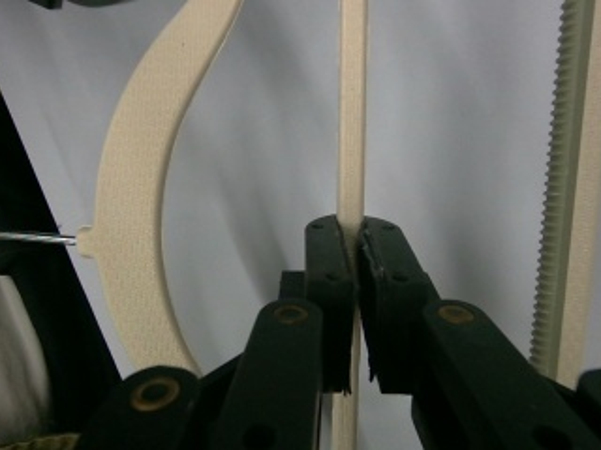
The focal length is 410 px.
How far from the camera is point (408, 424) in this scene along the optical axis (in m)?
0.152

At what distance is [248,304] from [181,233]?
4.1 cm

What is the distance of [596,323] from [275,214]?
11.8 centimetres

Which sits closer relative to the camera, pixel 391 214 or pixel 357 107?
pixel 357 107

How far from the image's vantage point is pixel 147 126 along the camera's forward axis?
0.087 metres

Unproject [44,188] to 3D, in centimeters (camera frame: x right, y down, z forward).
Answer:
(-11.6, -1.7, 18.8)

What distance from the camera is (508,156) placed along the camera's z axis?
136 millimetres

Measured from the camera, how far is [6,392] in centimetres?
21.7

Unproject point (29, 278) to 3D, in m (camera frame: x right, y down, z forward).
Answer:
(-0.153, 0.030, 0.234)

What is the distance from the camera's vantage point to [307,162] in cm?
15.4

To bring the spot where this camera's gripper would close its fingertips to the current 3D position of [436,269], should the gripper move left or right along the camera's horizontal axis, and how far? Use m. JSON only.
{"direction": "right", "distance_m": 0.036}

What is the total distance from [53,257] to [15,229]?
25 millimetres

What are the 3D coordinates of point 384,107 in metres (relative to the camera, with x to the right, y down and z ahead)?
(0.030, -0.042, 0.145)

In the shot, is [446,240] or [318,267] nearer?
[318,267]

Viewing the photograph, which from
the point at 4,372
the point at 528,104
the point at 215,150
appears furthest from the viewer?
the point at 4,372

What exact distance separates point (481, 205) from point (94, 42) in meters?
0.170

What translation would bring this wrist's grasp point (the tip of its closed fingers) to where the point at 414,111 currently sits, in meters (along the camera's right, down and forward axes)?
(0.027, -0.047, 0.031)

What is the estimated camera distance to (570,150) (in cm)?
8.0

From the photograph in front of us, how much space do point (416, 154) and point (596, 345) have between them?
0.291 ft

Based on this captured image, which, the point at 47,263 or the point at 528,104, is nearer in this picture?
the point at 528,104

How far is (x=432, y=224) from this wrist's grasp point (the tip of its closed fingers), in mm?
47

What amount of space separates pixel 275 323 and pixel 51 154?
0.169 meters

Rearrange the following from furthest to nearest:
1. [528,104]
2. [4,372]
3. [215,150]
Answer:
[4,372], [215,150], [528,104]

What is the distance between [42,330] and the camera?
9.31 inches

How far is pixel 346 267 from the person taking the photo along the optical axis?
7.3cm

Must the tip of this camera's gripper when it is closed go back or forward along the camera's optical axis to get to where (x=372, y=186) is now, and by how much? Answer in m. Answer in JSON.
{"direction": "forward", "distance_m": 0.036}

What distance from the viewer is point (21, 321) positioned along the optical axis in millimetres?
236
